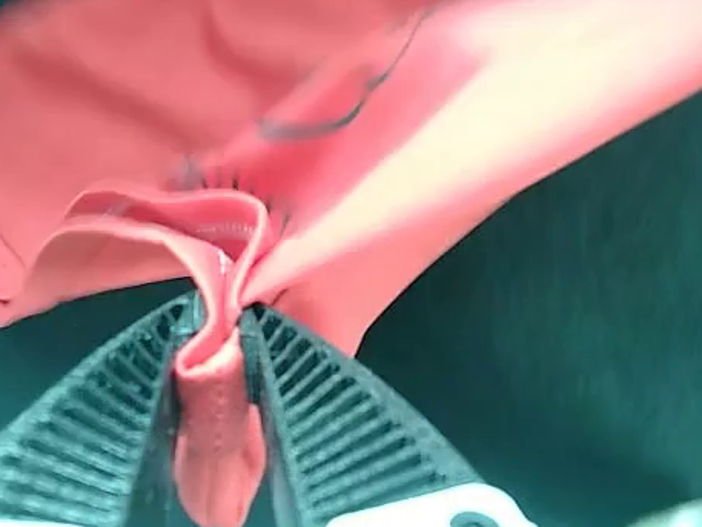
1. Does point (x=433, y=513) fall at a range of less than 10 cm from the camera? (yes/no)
Yes.
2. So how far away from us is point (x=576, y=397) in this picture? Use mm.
It's roughly 301 mm from the lens.
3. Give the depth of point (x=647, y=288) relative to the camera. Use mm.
That's 304 mm.
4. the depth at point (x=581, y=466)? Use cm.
29.8 cm.
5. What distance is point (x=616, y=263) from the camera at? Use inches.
I'd estimate 12.0 in.
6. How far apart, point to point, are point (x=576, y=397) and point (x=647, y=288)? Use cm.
It's about 5.5 cm.
